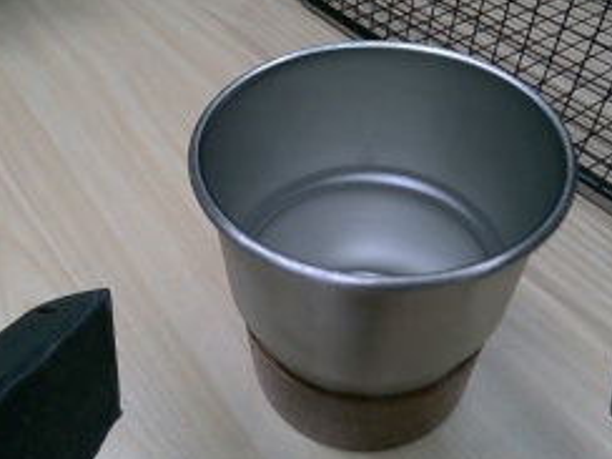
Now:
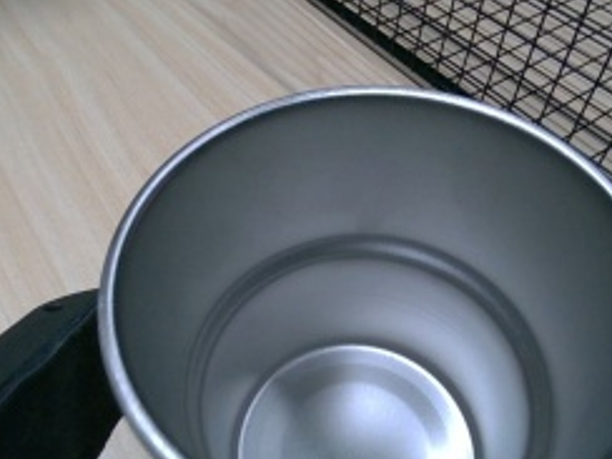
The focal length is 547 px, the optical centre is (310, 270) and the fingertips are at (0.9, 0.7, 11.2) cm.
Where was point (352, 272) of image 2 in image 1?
[355, 200]
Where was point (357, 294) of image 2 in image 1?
[358, 219]
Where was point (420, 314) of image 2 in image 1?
[405, 234]
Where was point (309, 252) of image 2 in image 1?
[324, 180]
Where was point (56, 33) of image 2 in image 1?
[91, 38]
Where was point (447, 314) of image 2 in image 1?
[425, 229]
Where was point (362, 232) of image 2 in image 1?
[363, 163]
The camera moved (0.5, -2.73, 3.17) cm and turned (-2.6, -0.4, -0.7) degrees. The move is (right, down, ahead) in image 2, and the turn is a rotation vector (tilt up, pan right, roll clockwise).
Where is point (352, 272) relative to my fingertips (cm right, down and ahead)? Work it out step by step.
Match in image 1: (355, 200)
Lens distortion: small
With the camera's turn undone = (355, 200) rotated by (2.6, 0.4, 0.7) degrees = (360, 175)
Parallax in y = 175 − 272 = -97 px
Pixels from centre = 175 − 270 = -95 px
Depth = (focal length × move down − pixels from centre × move ahead) / parallax = (547 × (-2.73) − (-95) × 3.17) / (-97) = (-1493.31 − (-301.15)) / (-97) = -1192.16 / (-97) = 12.3 cm
Right of the camera = (x − centre x) × depth / focal length = (352 − 310) × 12.3 / 547 = 0.9 cm
Down from the camera = (y − centre y) × depth / focal length = (272 − 270) × 12.3 / 547 = 0.0 cm
From the fingertips = (right, down, depth) − fingertips = (0.9, 0.0, 12.3) − (0.9, 0.7, 11.2) = (0.0, -0.7, 1.1) cm
Is that point where the fingertips would close? maybe
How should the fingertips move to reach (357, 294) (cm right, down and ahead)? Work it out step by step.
Match in image 1: (358, 219)
Lens distortion: small
With the camera's turn undone = (358, 219) rotated by (2.6, 0.4, 0.7) degrees = (363, 194)
Parallax in y = 194 − 294 = -100 px
Pixels from centre = 194 − 270 = -76 px
Depth = (focal length × move down − pixels from centre × move ahead) / parallax = (547 × (-2.73) − (-76) × 3.17) / (-100) = (-1493.31 − (-240.92)) / (-100) = -1252.39 / (-100) = 12.5 cm
Right of the camera = (x − centre x) × depth / focal length = (357 − 310) × 12.5 / 547 = 1.1 cm
Down from the camera = (y − centre y) × depth / focal length = (294 − 270) × 12.5 / 547 = 0.5 cm
From the fingertips = (right, down, depth) − fingertips = (1.1, 0.5, 12.5) − (0.9, 0.7, 11.2) = (0.2, -0.2, 1.3) cm
Is that point where the fingertips would close? maybe
